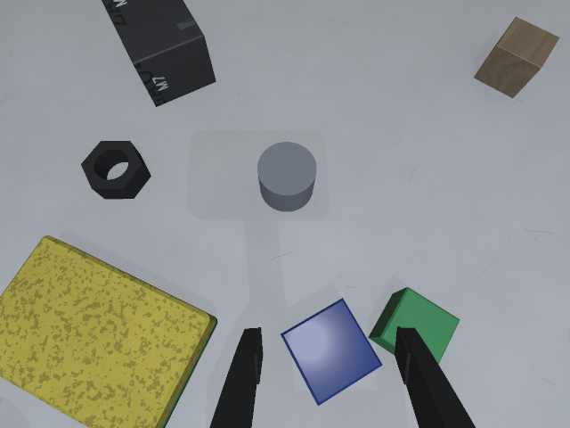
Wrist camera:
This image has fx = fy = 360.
Who is nearer to the camera, the block at x=417, y=316 or the cap at x=287, y=176?
[A] the block
[B] the cap
Answer:
A
Find the depth of the spot at x=51, y=10.
[A] 282 millimeters
[B] 29 millimeters
[C] 132 millimeters
[D] 62 millimeters
Answer:
A
Which is more close to camera, the nut at x=107, y=161 or the sponge at x=98, y=339?
[A] the sponge
[B] the nut
Answer:
A
Please estimate how far the cube at x=330, y=350 lies from the spot at x=51, y=10.
[A] 153 millimeters
[B] 324 millimeters
Answer:
B
Please compute the straight-line distance between the block at x=417, y=316 and the cap at x=287, y=176.
[A] 100 millimeters
[B] 48 millimeters
[C] 428 millimeters
[D] 207 millimeters
Answer:
A
Work out how far the box at x=163, y=46 is from the sponge at x=98, y=339.
[A] 167 millimeters
[B] 368 millimeters
Answer:
A
Checking: how far is the spot at x=313, y=197 from my camera right now?
[A] 229 millimeters
[B] 406 millimeters
[C] 130 millimeters
[D] 73 millimeters
Answer:
A
the box at x=163, y=46 vs the cube at x=330, y=350, which is further away
[A] the box
[B] the cube
Answer:
A
